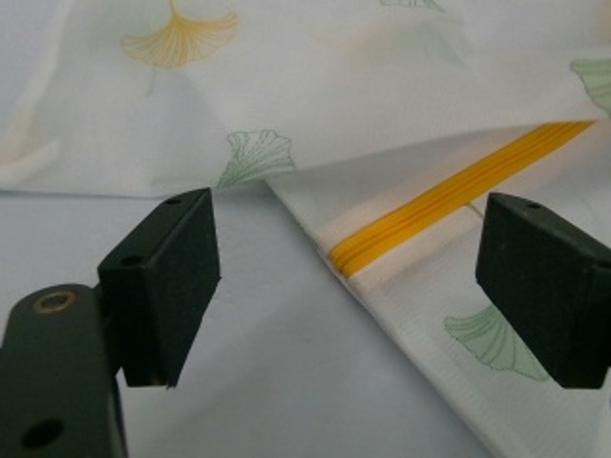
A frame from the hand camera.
What's the distance to the zipper strip seen at (451, 201) from the camera position?
(A) 14.7 cm
(B) 24.2 cm
(C) 65.7 cm
(D) 39.9 cm
-> A
Which of point (245, 279) or point (153, 203) is the shorter distance from the camera?
(A) point (153, 203)
(B) point (245, 279)
-> B
what is distance of point (172, 411) to the camera
(A) 20.7 cm
(B) 12.7 cm
-> B
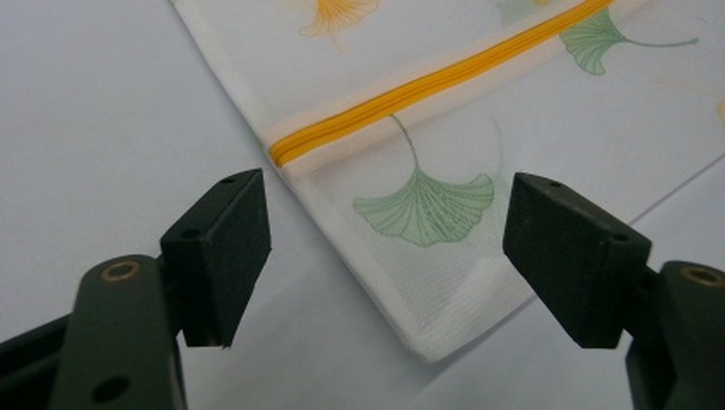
What's the distance to point (339, 313) from the camera position?
(A) 7.6 cm
(B) 14.8 cm
(C) 56.3 cm
(D) 28.9 cm
-> B
what is distance of point (556, 333) to the camera
(A) 1.5 cm
(B) 3.2 cm
(C) 6.9 cm
(D) 15.1 cm
-> D
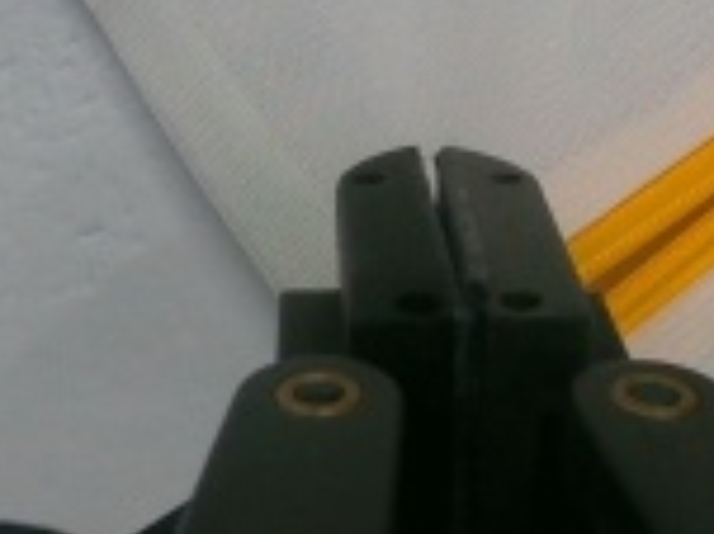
What's the distance to point (290, 96) from the camera position?
(A) 14.2 cm
(B) 24.0 cm
-> A
what is distance of point (683, 295) to the camera
(A) 94.6 cm
(B) 12.8 cm
(C) 24.9 cm
(D) 48.6 cm
-> B
